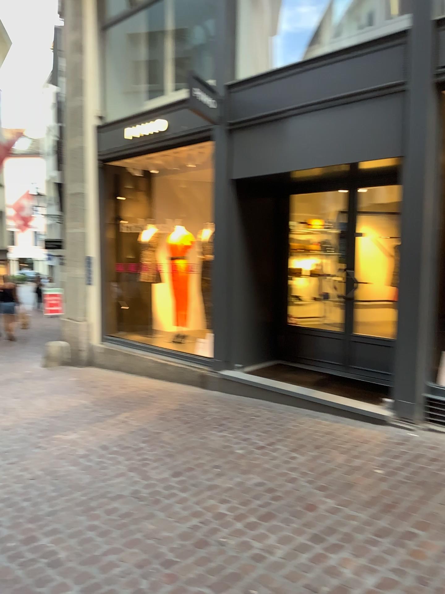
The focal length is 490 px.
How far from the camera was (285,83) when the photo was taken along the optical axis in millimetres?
4906

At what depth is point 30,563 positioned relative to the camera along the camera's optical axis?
241 cm

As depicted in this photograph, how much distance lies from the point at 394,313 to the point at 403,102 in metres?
1.74

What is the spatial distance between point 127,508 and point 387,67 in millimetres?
3922

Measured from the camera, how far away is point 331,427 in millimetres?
4195

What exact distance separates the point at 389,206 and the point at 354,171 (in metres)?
0.52

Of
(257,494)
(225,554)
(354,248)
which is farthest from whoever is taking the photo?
(354,248)

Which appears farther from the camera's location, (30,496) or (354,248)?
(354,248)

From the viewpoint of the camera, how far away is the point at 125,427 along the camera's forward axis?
446 cm

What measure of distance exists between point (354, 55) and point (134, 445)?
384cm

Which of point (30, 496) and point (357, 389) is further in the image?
point (357, 389)

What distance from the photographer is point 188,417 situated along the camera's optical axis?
4.66 metres

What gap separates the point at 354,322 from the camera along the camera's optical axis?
15.1ft

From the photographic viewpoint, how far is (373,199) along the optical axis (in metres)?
4.33

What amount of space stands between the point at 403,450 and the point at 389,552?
1.38 metres

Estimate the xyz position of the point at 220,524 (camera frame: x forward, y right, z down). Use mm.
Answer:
(2721, -8, 1288)

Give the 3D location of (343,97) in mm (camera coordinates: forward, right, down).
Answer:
(4484, 1103, -1751)

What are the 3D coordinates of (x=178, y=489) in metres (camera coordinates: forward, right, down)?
(3.17, -0.28, 1.28)

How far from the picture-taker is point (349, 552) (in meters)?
2.38

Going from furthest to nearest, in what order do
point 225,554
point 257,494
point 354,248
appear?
1. point 354,248
2. point 257,494
3. point 225,554

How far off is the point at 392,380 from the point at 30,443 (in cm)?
312

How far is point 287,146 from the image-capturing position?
4.97 m
